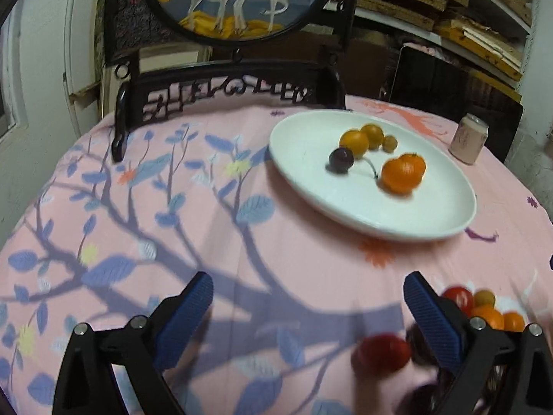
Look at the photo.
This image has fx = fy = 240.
| the dark cherry aperture needed | 1 inch |
| more distant: the pink can or the dark cherry | The pink can |
| proximity winner the white plate vs the blurred red tomato | The blurred red tomato |
